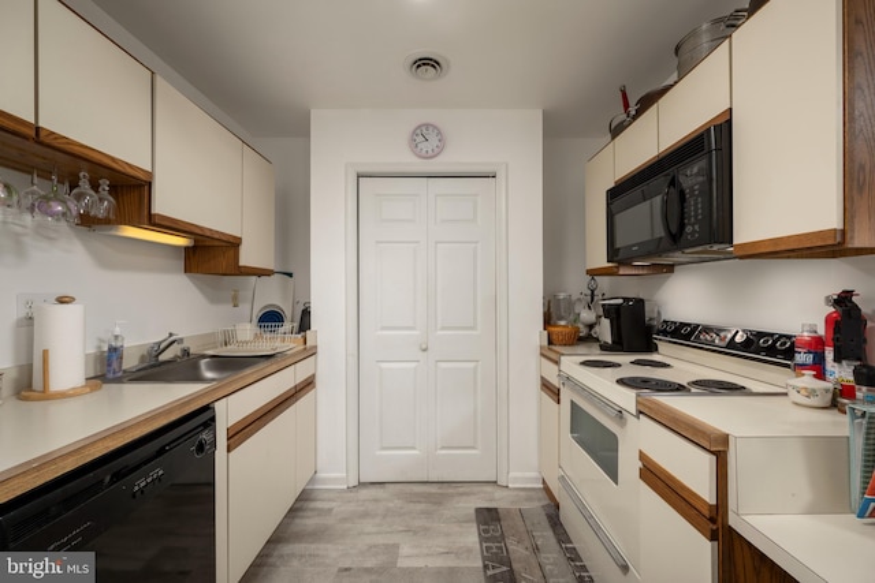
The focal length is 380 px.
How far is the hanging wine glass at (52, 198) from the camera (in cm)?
123.2
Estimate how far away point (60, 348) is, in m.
1.239
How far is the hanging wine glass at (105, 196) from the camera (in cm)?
135.2
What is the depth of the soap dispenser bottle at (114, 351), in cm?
157.9
